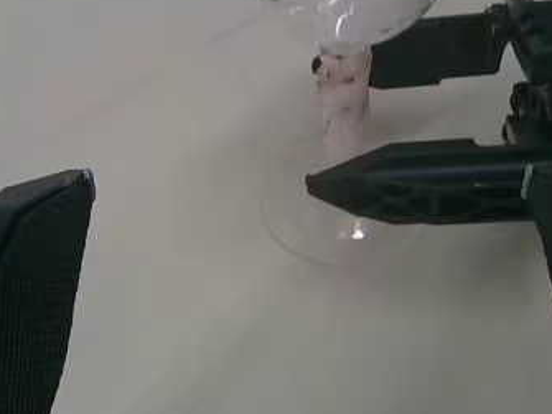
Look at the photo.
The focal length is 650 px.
Input: distance camera the point at [467, 192]
(Unit: m) Just the number.
Output: 0.191
Input: Quick one: depth of the point at [435, 205]? (Unit: m) Just the number.
Output: 0.195
Input: What is the distance between the camera and the point at [429, 56]? (Unit: m) Just the number.
Output: 0.260
Input: Say how far the point at [28, 233] is from the point at [429, 56]. (Unit: m) Just the number.
Output: 0.216
Input: What's the depth to the point at [55, 334]? (Unit: m) Just the number.
Output: 0.084
Input: What is the direct line distance between the point at [528, 33] and the point at [531, 112]? (Unit: m) Just the number.
Output: 0.028
